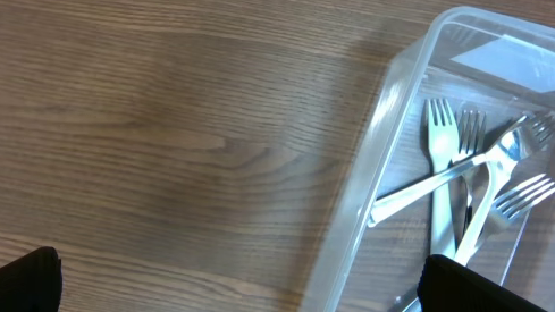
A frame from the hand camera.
The fingertips would draw level with the metal fork located at [535, 190] after a forward move of 0.200 metres.
In the photo, the metal fork located at [535, 190] is found to the right of the gripper.
